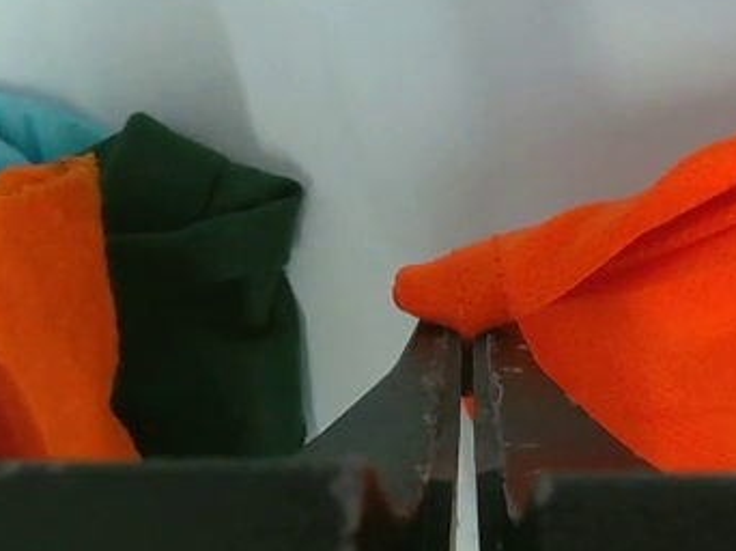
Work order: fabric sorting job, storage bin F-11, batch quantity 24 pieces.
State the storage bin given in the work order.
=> The storage bin is F-11.
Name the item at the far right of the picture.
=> A bright orange cloth
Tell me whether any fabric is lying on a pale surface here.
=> Yes, there is fabric lying on a pale surface.
Find the distance between the dark green cloth at pixel (203, 280) and pixel (130, 214). Answer in inches. Round it. Return JSON.
=> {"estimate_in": 1}
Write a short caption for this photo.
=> Robot gripper pinching bright orange fabric
